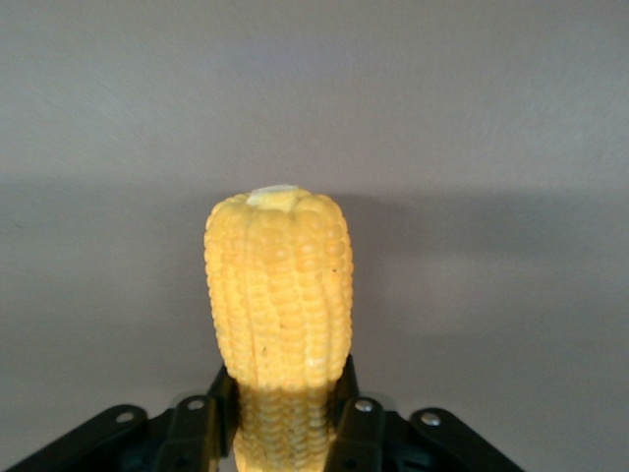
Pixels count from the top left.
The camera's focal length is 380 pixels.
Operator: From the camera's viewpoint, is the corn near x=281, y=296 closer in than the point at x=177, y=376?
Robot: Yes.
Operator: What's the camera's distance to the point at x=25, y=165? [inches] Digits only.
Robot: 7.1
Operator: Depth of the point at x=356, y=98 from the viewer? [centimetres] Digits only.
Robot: 16.9
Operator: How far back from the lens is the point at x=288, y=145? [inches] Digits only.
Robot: 6.9
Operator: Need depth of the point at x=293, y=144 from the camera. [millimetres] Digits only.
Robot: 174
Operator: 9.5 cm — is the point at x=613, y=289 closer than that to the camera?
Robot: No.
